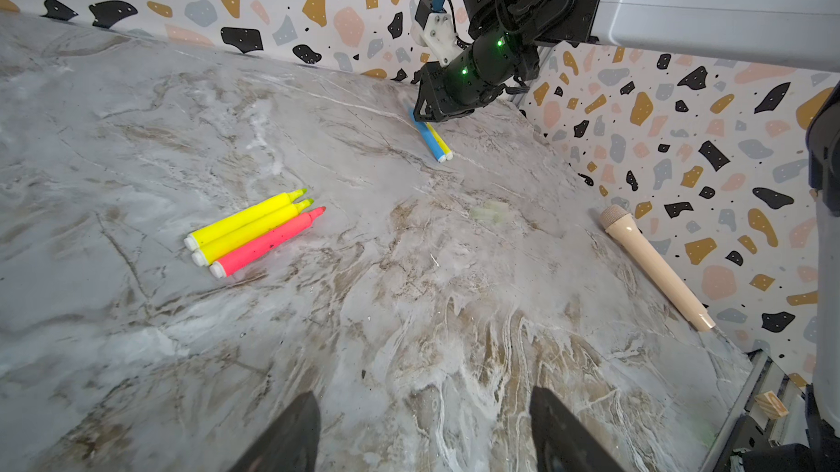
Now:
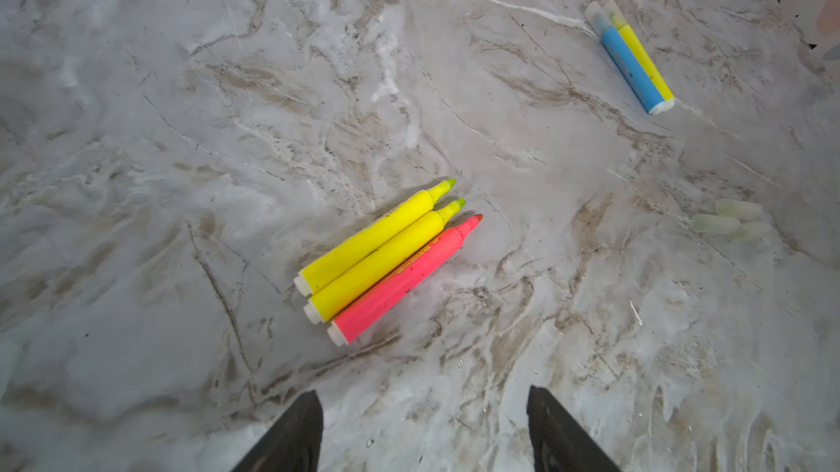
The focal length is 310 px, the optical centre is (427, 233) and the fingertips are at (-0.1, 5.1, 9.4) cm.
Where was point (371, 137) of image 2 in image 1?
[246, 168]
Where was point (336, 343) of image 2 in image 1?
[217, 276]
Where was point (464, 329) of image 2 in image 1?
[314, 270]
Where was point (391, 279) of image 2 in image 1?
[260, 240]
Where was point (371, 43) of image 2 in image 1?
[246, 118]
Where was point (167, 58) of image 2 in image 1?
[81, 119]
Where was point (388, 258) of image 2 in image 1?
[258, 228]
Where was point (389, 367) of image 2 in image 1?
[258, 292]
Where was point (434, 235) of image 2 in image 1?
[291, 217]
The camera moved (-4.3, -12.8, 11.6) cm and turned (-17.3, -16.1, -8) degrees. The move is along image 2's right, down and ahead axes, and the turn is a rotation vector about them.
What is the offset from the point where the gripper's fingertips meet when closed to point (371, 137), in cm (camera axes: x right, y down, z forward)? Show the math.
In image 1: (246, 168)
Lens distortion: small
With the camera's turn undone = (246, 168) rotated by (17.3, 16.1, 8) degrees = (351, 54)
Shift in y = 54 - 137 = -83 px
Pixels from centre = 54 - 233 = -179 px
Depth = (focal length * move down - pixels from centre * move ahead) / shift = (310 * (-12.8) - (-179) * 11.6) / (-83) = (-3968 - (-2076.4)) / (-83) = -1891.6 / (-83) = 22.8 cm
Right of the camera ≈ -4.1 cm
Down from the camera ≈ -6.6 cm
Offset = (right, down, depth) - fingertips = (-4.1, -6.6, 22.8) - (-0.1, 5.1, 9.4) = (-4.0, -11.7, 13.4) cm
Would the fingertips close on that exact spot? no
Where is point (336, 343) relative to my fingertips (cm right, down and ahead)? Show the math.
In image 1: (217, 276)
Lens distortion: small
With the camera's turn undone = (217, 276) rotated by (17.3, 16.1, 8) degrees = (327, 161)
Shift in y = 161 - 343 = -182 px
Pixels from centre = 161 - 233 = -72 px
Depth = (focal length * move down - pixels from centre * move ahead) / shift = (310 * (-12.8) - (-72) * 11.6) / (-182) = (-3968 - (-835.2)) / (-182) = -3132.8 / (-182) = 17.2 cm
Right of the camera ≈ -5.1 cm
Down from the camera ≈ 5.7 cm
Offset = (right, down, depth) - fingertips = (-5.1, 5.7, 17.2) - (-0.1, 5.1, 9.4) = (-5.0, 0.6, 7.8) cm
Would the fingertips close on that exact spot? no
